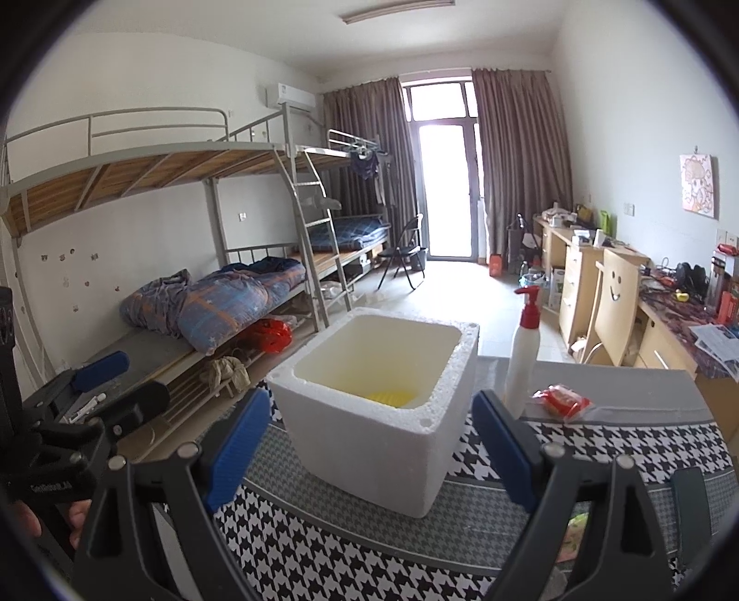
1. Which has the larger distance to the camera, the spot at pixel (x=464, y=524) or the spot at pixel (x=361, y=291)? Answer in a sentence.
Depth comparison of the spot at pixel (x=464, y=524) and the spot at pixel (x=361, y=291): the farther is the spot at pixel (x=361, y=291).
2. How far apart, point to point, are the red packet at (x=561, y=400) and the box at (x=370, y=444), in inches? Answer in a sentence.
The red packet at (x=561, y=400) and the box at (x=370, y=444) sit about 12.6 in from each other.
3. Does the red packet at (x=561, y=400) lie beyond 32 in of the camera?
No.
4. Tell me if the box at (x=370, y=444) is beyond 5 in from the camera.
Yes.
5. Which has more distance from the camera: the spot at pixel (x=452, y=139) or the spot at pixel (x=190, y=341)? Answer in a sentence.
Checking the spot at pixel (x=190, y=341) against the spot at pixel (x=452, y=139), the farther from the camera turns out to be the spot at pixel (x=452, y=139).
